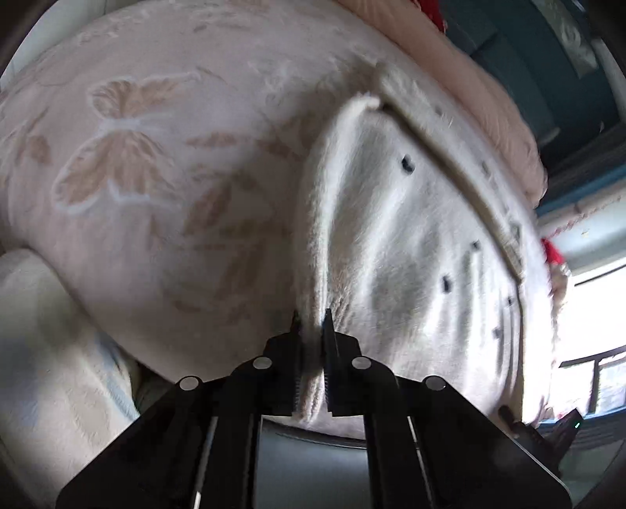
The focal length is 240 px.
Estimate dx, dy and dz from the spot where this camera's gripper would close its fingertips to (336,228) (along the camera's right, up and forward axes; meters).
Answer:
(0.017, 0.053, 0.036)

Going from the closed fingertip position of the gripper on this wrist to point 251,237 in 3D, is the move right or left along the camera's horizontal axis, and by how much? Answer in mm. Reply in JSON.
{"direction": "left", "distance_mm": 34}

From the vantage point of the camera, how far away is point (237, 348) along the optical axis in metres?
0.11

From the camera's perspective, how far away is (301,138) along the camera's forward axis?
177 mm

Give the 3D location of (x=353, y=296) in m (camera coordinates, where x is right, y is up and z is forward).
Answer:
(0.028, -0.028, 0.158)

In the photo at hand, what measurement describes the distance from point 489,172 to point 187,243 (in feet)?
2.42

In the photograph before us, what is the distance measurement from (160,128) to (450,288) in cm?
29.0

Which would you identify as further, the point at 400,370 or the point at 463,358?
the point at 463,358

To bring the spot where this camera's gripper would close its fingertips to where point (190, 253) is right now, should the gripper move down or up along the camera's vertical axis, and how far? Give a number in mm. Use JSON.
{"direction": "up", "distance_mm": 36}

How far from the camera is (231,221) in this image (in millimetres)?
131

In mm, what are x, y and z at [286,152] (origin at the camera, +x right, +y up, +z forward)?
(-19, 76, 165)

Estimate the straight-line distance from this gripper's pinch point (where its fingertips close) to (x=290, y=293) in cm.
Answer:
1.9

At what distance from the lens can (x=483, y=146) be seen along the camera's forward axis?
0.62 meters

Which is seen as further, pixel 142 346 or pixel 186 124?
pixel 186 124

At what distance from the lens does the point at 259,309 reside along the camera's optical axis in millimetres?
126

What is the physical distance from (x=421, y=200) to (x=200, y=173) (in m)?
0.22

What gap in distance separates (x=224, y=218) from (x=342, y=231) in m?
0.08

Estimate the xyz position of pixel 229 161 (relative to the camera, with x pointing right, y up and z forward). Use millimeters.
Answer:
(-53, 60, 140)

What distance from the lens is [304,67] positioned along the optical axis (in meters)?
0.22

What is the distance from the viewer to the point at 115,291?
8.9 centimetres

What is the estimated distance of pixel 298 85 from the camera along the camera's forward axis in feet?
0.66

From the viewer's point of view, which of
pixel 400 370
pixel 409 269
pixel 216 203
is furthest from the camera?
pixel 409 269

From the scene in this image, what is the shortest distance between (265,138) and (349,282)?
118mm

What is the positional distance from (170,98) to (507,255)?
56.1 cm

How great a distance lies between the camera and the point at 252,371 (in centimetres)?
7.3

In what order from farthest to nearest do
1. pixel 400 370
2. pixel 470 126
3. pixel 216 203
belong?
pixel 470 126
pixel 400 370
pixel 216 203

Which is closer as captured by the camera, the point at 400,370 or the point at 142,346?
the point at 142,346
